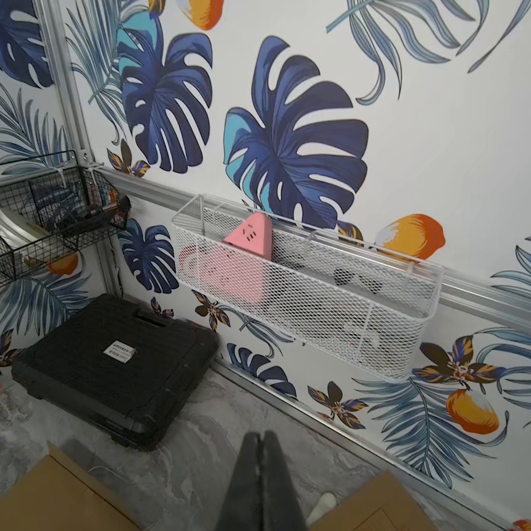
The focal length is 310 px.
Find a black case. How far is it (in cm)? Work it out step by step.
Pixel: (129, 398)
Edge pixels: (82, 418), (141, 309)
Size in pixels = sqrt((141 - 82)^2 + (418 - 309)^2) = 124 px
Physical size ≈ 26.7 cm
Depth = focal length * physical size / size in pixels = 310 * 26.7 / 124 = 66.8 cm
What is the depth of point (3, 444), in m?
0.604
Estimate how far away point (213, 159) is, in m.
0.556
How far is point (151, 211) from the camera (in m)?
0.722
